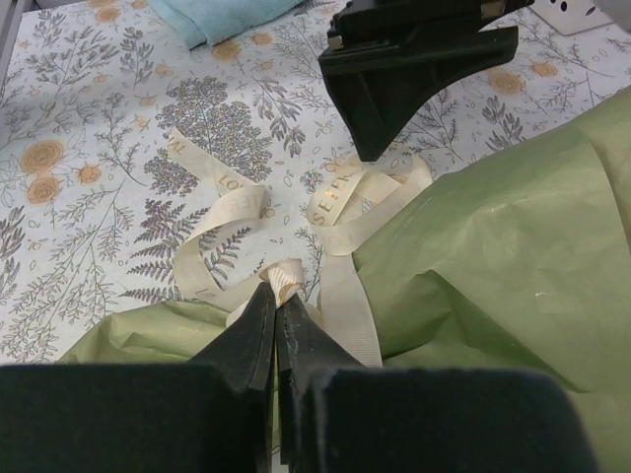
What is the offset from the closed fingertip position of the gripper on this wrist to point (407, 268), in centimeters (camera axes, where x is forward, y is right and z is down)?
(4.1, 5.3, -0.6)

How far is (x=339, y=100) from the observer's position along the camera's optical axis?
0.27m

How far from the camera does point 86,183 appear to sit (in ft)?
1.10

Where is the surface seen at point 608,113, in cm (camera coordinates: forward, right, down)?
(19.3, 12.5, -5.3)

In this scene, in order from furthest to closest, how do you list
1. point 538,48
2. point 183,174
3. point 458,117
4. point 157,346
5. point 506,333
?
point 538,48
point 458,117
point 183,174
point 157,346
point 506,333

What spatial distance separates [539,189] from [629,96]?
6.3 cm

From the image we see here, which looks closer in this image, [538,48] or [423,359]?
[423,359]

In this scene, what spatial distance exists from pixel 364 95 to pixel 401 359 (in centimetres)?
15.3

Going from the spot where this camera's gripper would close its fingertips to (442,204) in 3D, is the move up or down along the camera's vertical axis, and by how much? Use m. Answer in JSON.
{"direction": "up", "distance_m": 0.035}

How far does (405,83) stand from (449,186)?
71mm

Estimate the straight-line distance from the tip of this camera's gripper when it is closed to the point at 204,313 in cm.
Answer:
8.1

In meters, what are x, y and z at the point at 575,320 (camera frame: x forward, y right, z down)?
(0.176, 0.102, 0.033)

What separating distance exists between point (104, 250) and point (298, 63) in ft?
0.82

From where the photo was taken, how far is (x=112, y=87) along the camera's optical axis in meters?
0.40

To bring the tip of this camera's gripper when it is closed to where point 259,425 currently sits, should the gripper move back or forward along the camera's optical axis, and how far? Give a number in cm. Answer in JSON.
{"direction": "back", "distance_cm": 9.5}

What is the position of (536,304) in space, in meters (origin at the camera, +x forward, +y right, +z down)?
(0.179, 0.089, 0.028)

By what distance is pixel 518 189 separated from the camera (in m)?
0.18

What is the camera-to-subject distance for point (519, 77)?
0.39m

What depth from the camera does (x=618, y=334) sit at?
17.1 centimetres

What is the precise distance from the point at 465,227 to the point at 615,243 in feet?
0.17

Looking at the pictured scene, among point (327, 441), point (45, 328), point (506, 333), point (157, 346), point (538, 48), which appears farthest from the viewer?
point (538, 48)

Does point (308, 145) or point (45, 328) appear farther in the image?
point (308, 145)

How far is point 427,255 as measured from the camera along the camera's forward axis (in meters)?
0.19

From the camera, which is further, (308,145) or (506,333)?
(308,145)

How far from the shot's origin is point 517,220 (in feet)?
0.58

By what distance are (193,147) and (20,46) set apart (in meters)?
0.28

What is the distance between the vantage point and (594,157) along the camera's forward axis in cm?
17.0
